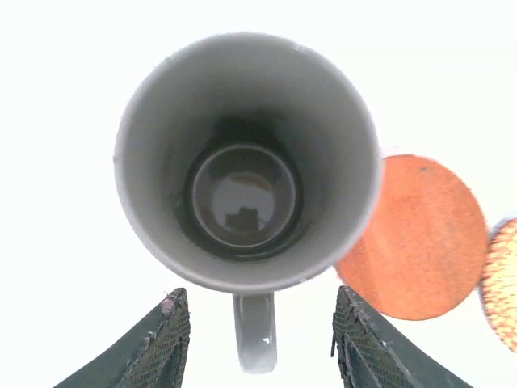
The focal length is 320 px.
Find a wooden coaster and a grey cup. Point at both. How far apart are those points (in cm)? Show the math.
Wooden coaster: pixel (420, 242), depth ≈ 21.0 cm
Grey cup: pixel (246, 202), depth ≈ 20.5 cm
Difference across the image ≈ 11.9 cm
Depth difference = 21.0 - 20.5 = 0.5 cm
Distance = sqrt(difference across the image^2 + depth difference^2) = sqrt(11.9^2 + 0.5^2) = 11.9 cm
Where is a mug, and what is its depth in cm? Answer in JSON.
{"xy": [246, 161], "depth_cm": 20.7}
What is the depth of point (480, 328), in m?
0.217
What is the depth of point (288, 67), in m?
0.101
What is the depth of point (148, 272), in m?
0.209
